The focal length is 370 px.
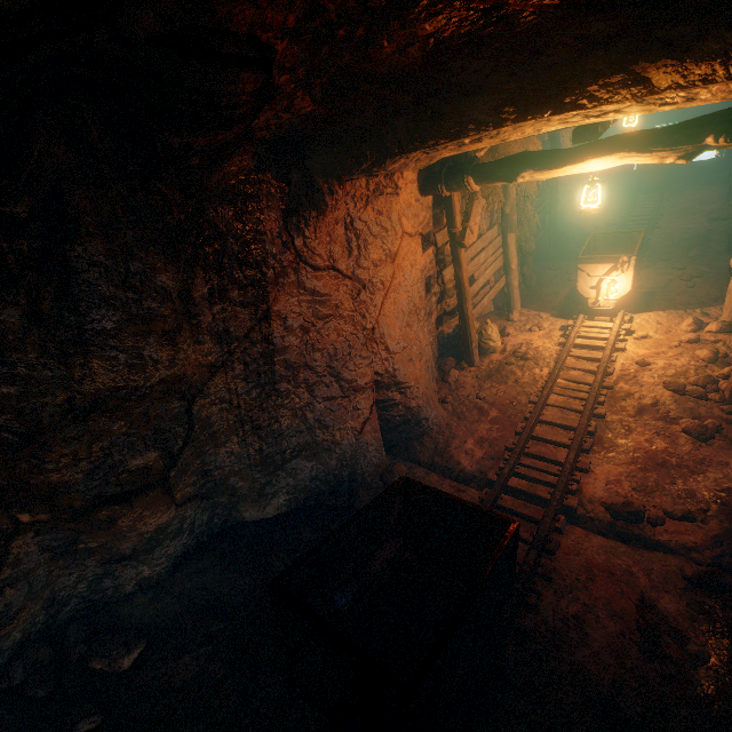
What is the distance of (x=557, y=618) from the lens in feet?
11.7

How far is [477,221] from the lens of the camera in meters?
7.65

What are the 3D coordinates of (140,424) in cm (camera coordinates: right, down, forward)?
(-209, 54, 338)

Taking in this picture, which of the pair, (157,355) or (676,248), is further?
(676,248)

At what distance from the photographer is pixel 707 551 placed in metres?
4.08

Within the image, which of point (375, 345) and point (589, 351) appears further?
point (589, 351)

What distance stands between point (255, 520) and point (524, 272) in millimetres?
8875

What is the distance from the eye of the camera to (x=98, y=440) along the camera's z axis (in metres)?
3.19

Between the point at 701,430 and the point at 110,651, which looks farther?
the point at 701,430

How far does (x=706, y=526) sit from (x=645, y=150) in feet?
14.5

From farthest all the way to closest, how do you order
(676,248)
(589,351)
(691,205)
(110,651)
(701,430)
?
(691,205) > (676,248) > (589,351) > (701,430) > (110,651)

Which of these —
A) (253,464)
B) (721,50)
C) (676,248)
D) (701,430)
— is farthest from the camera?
(676,248)

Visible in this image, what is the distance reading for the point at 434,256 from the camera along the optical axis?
7121 mm

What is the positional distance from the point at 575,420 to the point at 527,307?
14.7ft

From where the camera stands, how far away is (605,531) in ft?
15.4

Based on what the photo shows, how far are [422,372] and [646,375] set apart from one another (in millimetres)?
3873

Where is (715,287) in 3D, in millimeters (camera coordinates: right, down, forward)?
(7824, -1754, 8195)

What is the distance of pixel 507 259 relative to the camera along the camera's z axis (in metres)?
8.84

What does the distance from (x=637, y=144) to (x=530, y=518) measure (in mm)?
4687

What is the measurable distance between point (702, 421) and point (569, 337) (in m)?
2.80

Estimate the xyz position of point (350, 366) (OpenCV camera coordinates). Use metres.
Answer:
(-0.23, 0.01, 5.50)

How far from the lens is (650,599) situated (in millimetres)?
3621

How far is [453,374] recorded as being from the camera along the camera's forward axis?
25.7ft
